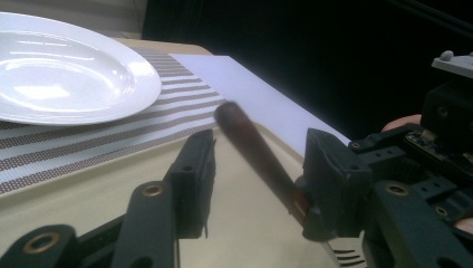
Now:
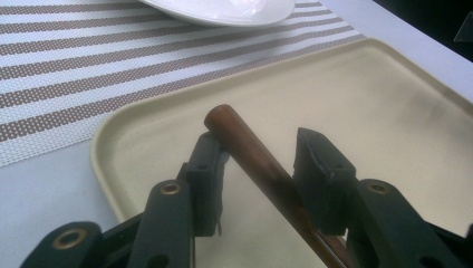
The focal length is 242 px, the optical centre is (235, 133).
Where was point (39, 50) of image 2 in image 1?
out of view
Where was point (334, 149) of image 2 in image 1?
on the gripper
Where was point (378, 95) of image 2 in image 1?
[241, 176]
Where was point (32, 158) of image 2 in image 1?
out of view
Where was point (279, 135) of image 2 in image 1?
hidden
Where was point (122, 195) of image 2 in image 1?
out of view
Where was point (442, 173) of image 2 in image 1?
[286, 255]
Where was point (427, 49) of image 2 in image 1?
[304, 123]
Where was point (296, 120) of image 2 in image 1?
hidden
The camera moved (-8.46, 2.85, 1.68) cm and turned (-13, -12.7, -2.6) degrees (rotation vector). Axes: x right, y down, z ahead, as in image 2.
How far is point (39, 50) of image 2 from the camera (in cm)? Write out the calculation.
Match in image 1: out of view, so can't triangulate
Estimated depth ≈ 15.9 cm
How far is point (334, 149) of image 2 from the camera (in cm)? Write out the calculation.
Match in image 1: it moves with the camera, so can't triangulate
Estimated depth ≈ 8.2 cm
